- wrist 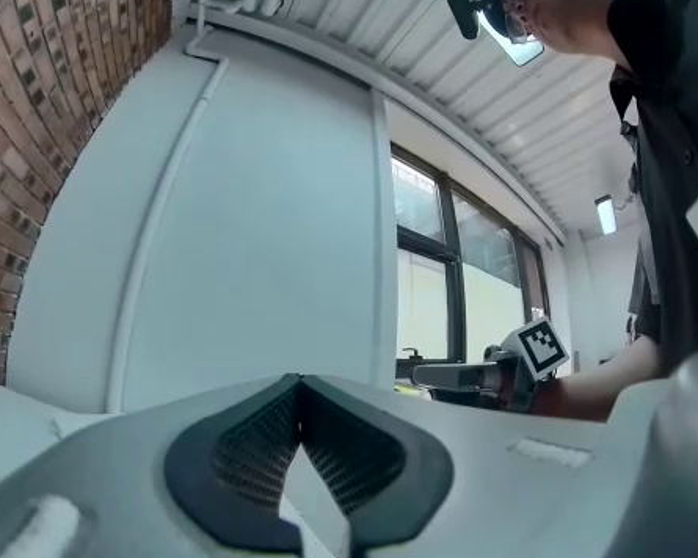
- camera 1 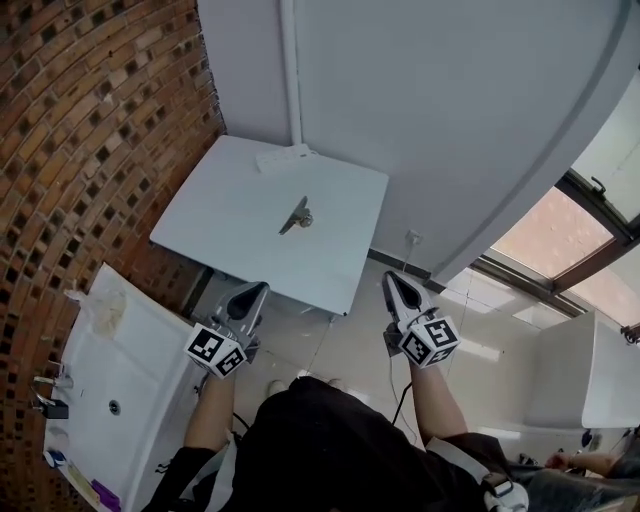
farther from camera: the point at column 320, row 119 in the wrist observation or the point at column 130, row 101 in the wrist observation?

point at column 320, row 119 in the wrist observation

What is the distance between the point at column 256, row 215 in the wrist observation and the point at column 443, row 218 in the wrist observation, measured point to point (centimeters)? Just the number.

173.3

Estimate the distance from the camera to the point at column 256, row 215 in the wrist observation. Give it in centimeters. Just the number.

79.5

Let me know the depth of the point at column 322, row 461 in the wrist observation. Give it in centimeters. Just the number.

9.3

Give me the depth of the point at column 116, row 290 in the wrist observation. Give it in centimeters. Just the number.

49.1

